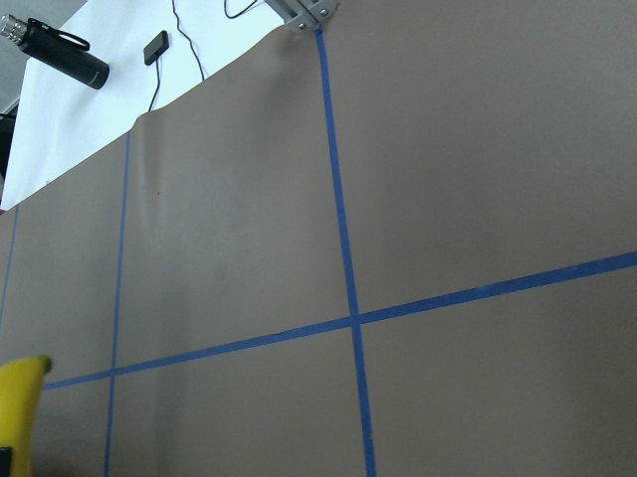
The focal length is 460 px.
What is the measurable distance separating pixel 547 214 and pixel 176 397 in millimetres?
459

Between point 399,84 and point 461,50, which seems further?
point 399,84

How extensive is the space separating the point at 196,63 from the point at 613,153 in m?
0.781

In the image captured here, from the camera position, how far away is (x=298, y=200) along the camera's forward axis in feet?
1.709

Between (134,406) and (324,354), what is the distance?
30.8 cm

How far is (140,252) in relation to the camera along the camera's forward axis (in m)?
0.677

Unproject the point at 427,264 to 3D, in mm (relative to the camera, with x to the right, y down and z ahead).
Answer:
(97, 25, 412)

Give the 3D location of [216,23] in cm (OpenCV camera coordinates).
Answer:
(-20.1, -42.0, 89.9)

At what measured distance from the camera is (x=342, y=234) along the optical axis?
18.64 inches

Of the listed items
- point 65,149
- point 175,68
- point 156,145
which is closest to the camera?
point 156,145

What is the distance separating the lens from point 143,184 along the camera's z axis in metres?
0.714

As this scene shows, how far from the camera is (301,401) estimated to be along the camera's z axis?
0.455m

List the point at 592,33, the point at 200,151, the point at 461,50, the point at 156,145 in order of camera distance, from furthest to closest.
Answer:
the point at 156,145 → the point at 200,151 → the point at 461,50 → the point at 592,33

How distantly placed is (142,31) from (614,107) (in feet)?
3.422

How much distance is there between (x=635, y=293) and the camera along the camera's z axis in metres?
0.318

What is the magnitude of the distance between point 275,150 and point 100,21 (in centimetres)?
99.0

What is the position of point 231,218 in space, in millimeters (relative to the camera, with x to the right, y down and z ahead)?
(-110, -24, 578)

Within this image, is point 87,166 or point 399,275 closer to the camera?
point 399,275

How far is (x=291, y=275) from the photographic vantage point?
19.72 inches

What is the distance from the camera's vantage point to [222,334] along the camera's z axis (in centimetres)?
54.0

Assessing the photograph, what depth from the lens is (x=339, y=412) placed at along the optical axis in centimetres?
42.8

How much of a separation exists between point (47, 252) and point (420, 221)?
735mm

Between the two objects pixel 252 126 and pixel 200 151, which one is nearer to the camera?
pixel 252 126
